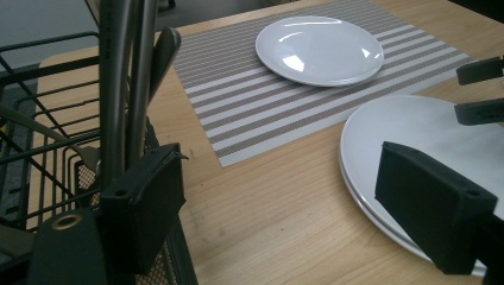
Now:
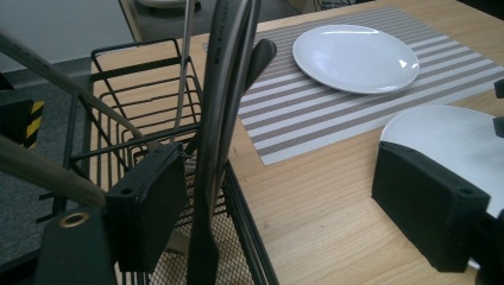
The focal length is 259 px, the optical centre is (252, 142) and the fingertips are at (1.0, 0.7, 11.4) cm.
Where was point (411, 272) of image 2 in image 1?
[373, 272]
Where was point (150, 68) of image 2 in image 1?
[72, 68]
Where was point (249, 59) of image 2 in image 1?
[151, 51]
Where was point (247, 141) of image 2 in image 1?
[205, 142]
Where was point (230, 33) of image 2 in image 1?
[120, 21]
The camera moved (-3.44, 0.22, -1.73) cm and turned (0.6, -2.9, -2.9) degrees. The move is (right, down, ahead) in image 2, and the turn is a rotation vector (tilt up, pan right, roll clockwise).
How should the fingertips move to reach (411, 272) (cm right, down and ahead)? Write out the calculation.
Match in image 1: (373, 272)
Lens distortion: small
With the camera's turn undone = (373, 272) rotated by (-0.6, 2.9, 2.9) degrees = (383, 285)
Disparity in x = 383 − 411 = -28 px
Pixels from centre = 383 − 252 = 131 px
Depth = (focal length × move right − pixels from centre × move ahead) / disparity = (259 × (-3.44) − 131 × (-1.73)) / (-28) = (-890.96 − (-226.63)) / (-28) = -664.33 / (-28) = 23.7 cm
Right of the camera ≈ 14.7 cm
Down from the camera ≈ 12.1 cm
From the fingertips = (right, down, depth) − fingertips = (14.7, 12.1, 23.7) − (1.0, 0.7, 11.4) = (13.7, 11.4, 12.3) cm
If I closed now, would that point be between the fingertips? no
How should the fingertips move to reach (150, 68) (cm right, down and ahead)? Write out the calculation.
Match in image 1: (72, 68)
Lens distortion: small
With the camera's turn undone = (72, 68) rotated by (-0.6, 2.9, 2.9) degrees = (95, 65)
Disparity in x = 95 − 150 = -55 px
Pixels from centre = 95 − 252 = -157 px
Depth = (focal length × move right − pixels from centre × move ahead) / disparity = (259 × (-3.44) − (-157) × (-1.73)) / (-55) = (-890.96 − 271.61) / (-55) = -1162.57 / (-55) = 21.1 cm
Right of the camera = (x − centre x) × depth / focal length = (150 − 252) × 21.1 / 259 = -8.3 cm
Down from the camera = (y − centre y) × depth / focal length = (68 − 142) × 21.1 / 259 = -6.0 cm
From the fingertips = (right, down, depth) − fingertips = (-8.3, -6.0, 21.1) − (1.0, 0.7, 11.4) = (-9.3, -6.7, 9.7) cm
If I closed now, would that point be between the fingertips? no
